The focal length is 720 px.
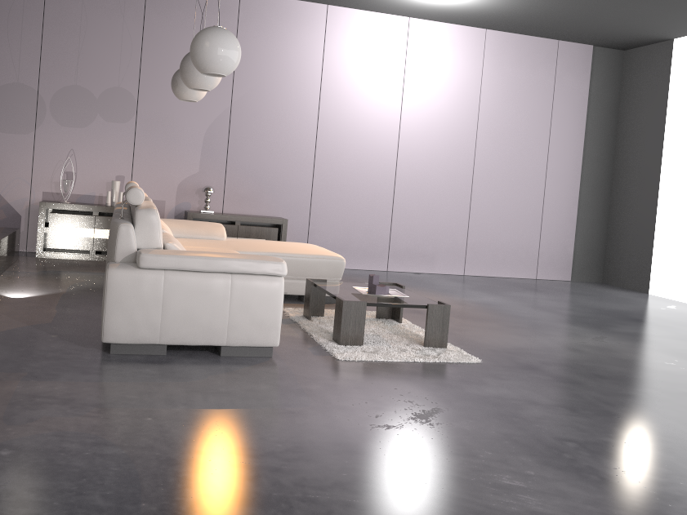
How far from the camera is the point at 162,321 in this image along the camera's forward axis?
373cm

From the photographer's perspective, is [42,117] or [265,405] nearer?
[265,405]

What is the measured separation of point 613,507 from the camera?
243 cm

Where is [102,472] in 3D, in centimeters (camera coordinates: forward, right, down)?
(229, -76, 67)

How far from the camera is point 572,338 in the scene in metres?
5.37

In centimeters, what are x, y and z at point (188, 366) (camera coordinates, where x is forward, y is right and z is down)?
(363, -77, 54)

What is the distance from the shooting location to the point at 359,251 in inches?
334

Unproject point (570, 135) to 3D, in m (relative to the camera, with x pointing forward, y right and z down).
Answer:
(9.13, 2.86, -1.55)

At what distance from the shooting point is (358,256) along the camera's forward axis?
8.49 meters

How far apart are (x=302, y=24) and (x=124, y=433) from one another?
626cm

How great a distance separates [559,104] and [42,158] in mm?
6117

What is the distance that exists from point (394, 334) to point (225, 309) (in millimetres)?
1421

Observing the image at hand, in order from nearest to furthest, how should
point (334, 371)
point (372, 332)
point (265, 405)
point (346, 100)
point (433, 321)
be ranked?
point (265, 405) → point (334, 371) → point (433, 321) → point (372, 332) → point (346, 100)

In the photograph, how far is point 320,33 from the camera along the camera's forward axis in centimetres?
804

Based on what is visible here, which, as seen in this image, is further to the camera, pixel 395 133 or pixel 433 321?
pixel 395 133

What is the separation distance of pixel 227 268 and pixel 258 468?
5.02 ft

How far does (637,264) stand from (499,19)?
3.39 meters

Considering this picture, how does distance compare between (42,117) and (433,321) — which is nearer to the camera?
(433,321)

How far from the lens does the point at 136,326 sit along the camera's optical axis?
3698 millimetres

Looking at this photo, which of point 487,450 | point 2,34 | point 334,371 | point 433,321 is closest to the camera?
point 487,450

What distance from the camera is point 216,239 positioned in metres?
6.18

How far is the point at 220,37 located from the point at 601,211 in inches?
263

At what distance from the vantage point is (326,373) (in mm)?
3742
